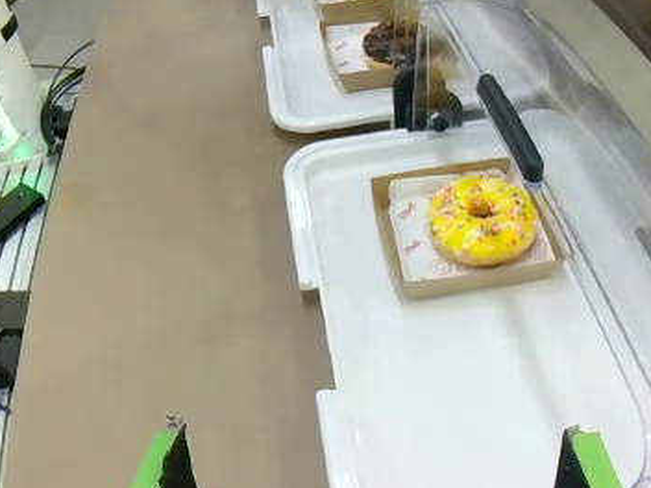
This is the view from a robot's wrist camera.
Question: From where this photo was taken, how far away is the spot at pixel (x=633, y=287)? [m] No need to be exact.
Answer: 0.31 metres

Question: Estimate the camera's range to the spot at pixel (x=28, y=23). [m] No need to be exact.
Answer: 2.92 metres

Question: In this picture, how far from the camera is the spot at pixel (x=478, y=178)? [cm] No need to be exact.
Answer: 58 centimetres

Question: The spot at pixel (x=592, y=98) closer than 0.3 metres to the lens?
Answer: nope

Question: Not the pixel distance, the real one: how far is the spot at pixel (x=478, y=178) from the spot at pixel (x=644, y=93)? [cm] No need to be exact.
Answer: 193 centimetres

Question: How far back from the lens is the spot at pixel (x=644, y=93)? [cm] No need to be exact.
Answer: 217 centimetres

